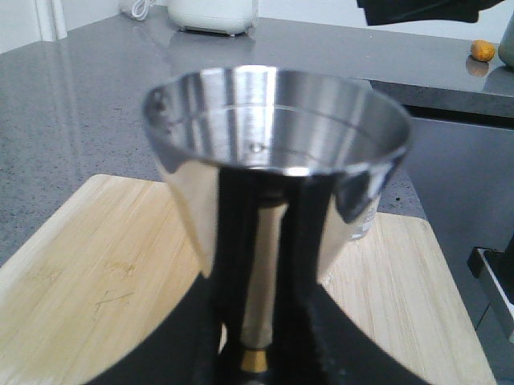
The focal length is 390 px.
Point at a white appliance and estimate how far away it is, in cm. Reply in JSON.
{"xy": [220, 16], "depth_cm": 93.1}
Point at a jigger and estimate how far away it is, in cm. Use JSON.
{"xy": [274, 156], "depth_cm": 11.1}
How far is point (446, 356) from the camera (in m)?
0.208
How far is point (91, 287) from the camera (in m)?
0.231
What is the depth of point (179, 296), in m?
0.230
